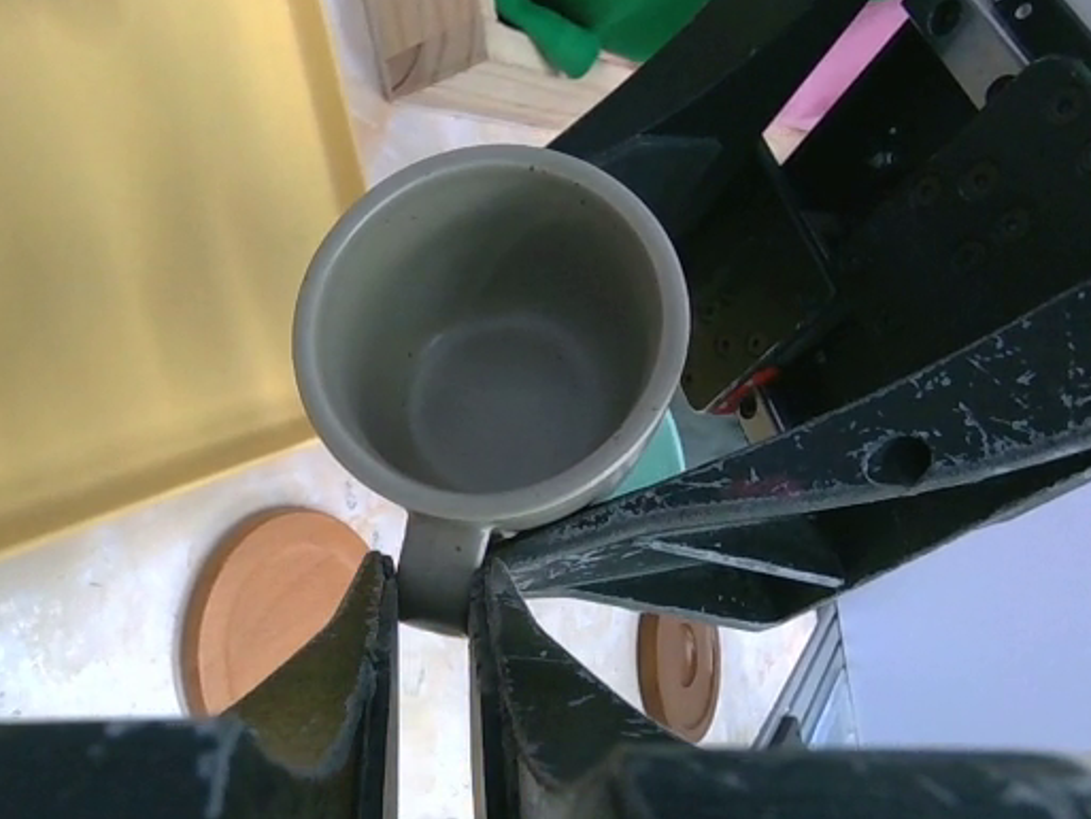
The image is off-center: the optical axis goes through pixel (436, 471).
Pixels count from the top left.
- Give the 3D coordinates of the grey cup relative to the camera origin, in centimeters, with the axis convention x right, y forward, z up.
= (1.2, 17.2, 3.2)
